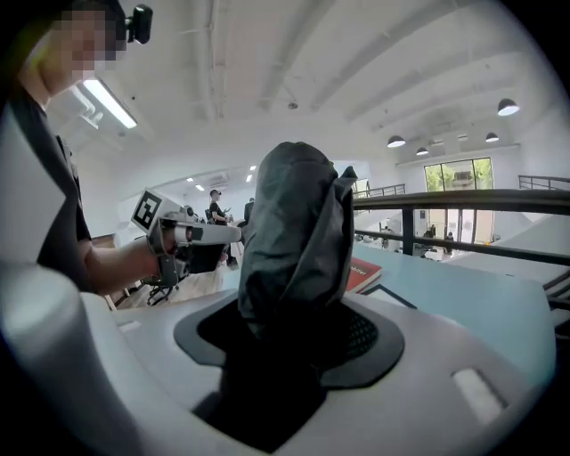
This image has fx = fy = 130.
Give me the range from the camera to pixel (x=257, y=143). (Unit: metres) 2.90 m from the camera.
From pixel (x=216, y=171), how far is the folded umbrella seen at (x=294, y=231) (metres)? Best guess: 3.26 m.
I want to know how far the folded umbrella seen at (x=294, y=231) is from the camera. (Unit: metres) About 0.09 m.
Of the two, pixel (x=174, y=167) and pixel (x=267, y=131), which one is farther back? Pixel (x=267, y=131) is the more distant one.
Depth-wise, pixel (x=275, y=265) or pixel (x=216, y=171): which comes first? Pixel (x=275, y=265) is closest.
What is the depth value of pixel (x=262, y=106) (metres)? I'd say 2.61 m.
